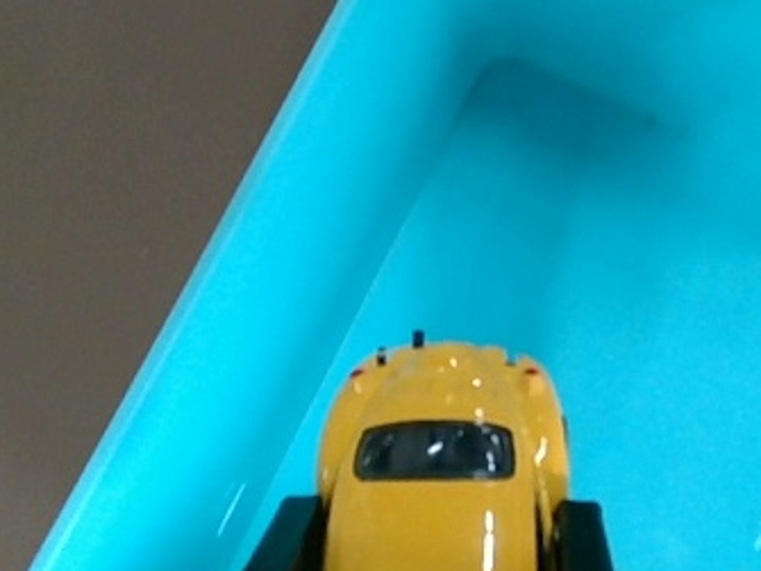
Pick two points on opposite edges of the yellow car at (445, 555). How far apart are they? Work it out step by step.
Actual size ≈ 3.6 cm
Opposite edges: (325, 555), (548, 555)
Apparent size = 548 − 325 = 223 px
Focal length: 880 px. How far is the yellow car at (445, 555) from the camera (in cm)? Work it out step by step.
Depth = focal length × actual size / apparent size = 880 × 3.6 / 223 = 14.2 cm
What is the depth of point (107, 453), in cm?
19.6
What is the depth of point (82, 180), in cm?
32.8
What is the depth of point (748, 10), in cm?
22.0
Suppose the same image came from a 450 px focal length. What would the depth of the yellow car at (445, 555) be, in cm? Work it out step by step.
Depth = focal length × actual size / apparent size = 450 × 3.6 / 223 = 7.3 cm
